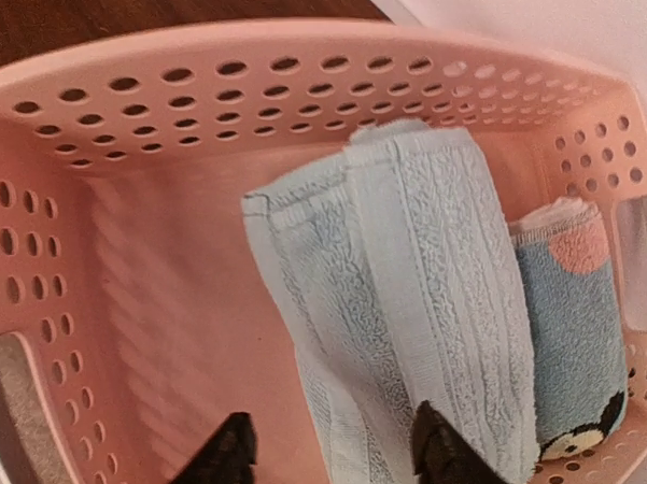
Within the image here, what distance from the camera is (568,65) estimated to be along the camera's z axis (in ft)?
0.395

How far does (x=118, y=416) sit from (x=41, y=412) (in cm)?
4.5

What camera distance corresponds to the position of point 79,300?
12.5 centimetres

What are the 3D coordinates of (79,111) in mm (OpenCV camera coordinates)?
(-74, -39, 88)

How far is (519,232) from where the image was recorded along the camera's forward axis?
6.10 inches

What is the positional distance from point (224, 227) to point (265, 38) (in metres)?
0.088

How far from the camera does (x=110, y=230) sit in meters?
0.139

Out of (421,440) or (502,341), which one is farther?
(502,341)

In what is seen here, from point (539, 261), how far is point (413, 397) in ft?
0.292

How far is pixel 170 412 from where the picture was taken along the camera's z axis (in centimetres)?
14.2

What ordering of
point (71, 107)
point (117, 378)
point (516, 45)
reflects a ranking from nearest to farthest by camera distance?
point (71, 107) < point (516, 45) < point (117, 378)

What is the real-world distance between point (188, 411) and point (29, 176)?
116 millimetres

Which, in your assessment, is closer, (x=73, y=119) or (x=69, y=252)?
(x=73, y=119)

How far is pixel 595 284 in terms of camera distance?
144 mm

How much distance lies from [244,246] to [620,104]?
0.710ft

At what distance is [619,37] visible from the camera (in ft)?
0.400

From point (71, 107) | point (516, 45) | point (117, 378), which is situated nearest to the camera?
point (71, 107)

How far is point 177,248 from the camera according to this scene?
0.483ft

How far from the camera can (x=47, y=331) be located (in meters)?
0.099

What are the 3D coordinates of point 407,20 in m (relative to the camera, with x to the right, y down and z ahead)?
(0.053, -0.141, 0.200)

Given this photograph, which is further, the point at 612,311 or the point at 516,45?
the point at 612,311

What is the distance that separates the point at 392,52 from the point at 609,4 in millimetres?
134

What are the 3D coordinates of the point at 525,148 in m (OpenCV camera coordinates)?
(0.135, -0.062, 0.212)
